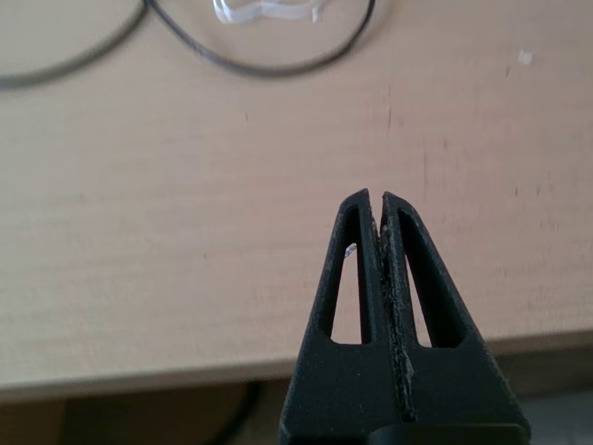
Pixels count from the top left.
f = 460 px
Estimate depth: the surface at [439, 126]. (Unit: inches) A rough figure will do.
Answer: 13 inches
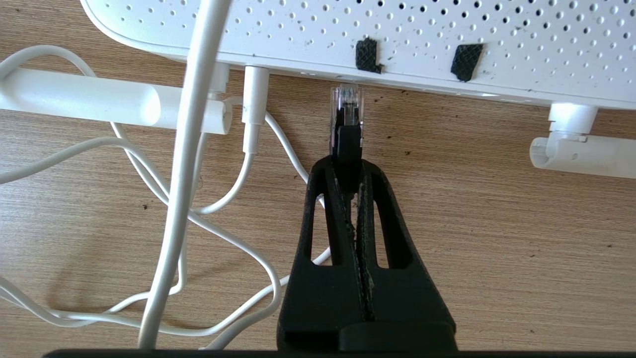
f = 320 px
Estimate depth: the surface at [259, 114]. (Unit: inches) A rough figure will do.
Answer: 4 inches
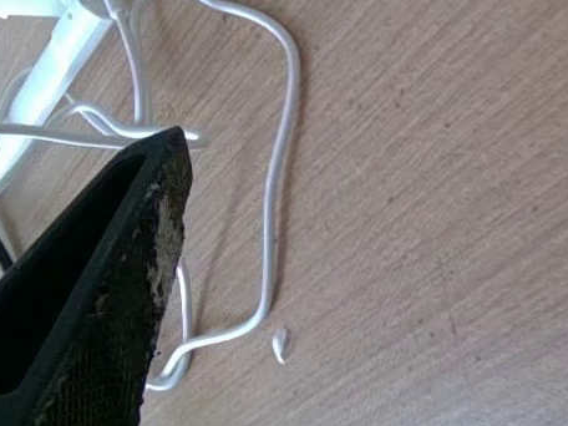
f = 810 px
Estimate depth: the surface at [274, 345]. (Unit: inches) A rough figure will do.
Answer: 10 inches
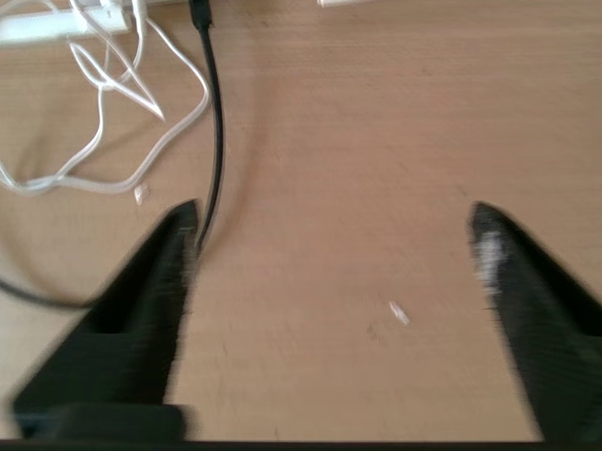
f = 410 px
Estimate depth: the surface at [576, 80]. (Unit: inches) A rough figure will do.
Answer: 11 inches
